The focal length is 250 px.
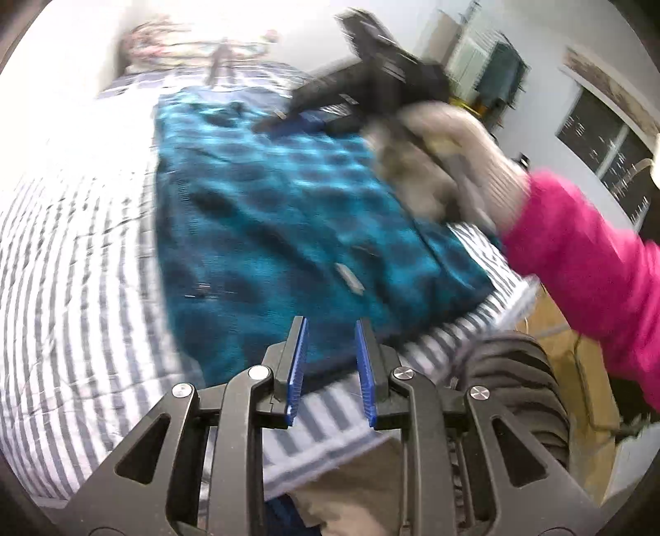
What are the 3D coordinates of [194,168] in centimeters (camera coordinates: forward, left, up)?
(21.9, 13.9, 9.4)

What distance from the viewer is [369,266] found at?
0.231 metres

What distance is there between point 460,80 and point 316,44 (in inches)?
47.71

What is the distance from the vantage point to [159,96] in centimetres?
42.1

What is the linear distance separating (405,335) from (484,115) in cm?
268.0

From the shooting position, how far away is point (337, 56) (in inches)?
55.40

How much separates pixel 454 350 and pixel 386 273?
100 mm

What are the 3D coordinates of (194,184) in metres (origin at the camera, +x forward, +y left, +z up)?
(0.206, 0.128, 0.071)

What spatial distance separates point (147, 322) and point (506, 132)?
354.5 cm

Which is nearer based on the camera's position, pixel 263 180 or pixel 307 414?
pixel 307 414

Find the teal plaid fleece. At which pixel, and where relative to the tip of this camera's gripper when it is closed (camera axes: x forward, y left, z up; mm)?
[268,215], offset (90, 55, 76)

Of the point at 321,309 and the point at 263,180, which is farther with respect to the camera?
the point at 263,180

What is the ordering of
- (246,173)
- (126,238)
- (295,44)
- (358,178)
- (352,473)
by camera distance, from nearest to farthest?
1. (352,473)
2. (126,238)
3. (246,173)
4. (358,178)
5. (295,44)

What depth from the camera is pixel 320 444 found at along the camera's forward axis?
0.434ft

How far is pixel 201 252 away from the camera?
0.175 m

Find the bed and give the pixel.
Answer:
(74,289)

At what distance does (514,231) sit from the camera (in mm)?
146

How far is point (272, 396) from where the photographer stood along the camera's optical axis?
2.77 inches

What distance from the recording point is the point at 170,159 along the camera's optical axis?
215 millimetres
